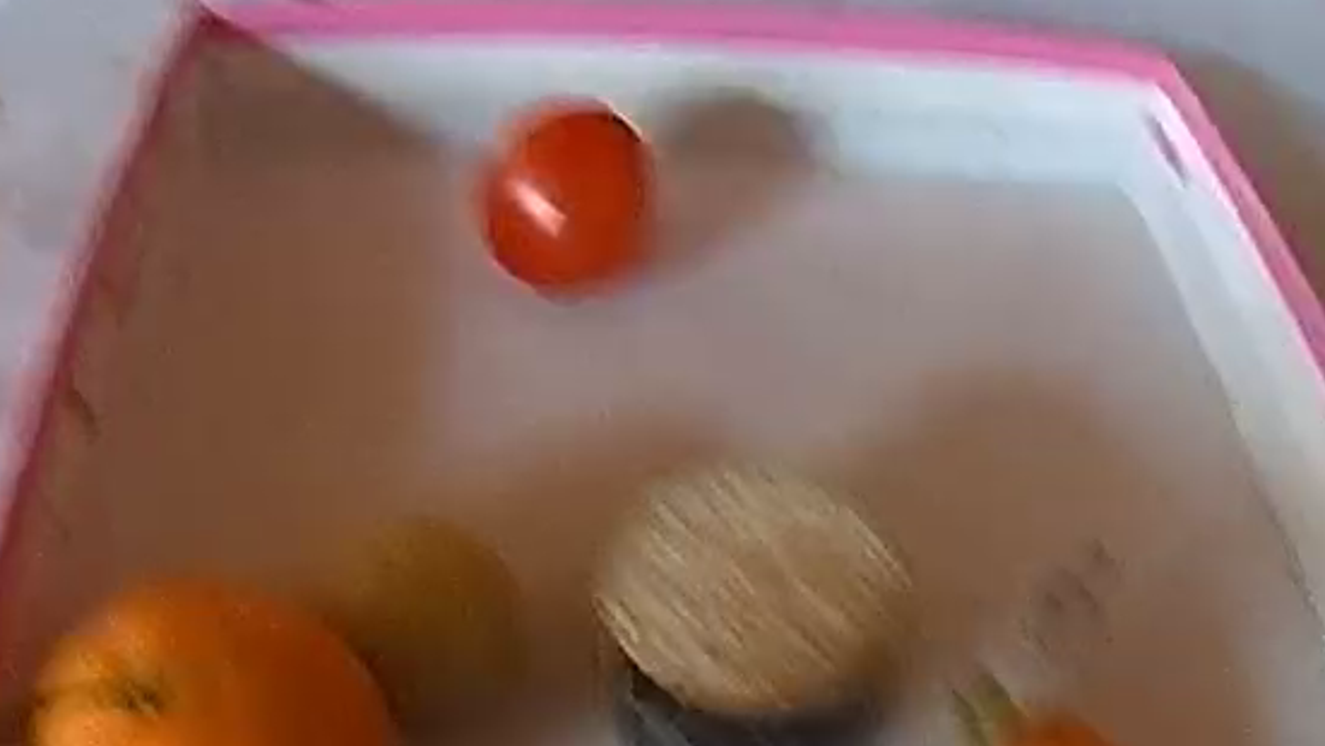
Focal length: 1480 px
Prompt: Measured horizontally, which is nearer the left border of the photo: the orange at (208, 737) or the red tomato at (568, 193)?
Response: the orange

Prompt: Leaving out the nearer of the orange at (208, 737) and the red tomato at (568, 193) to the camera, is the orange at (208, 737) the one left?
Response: no

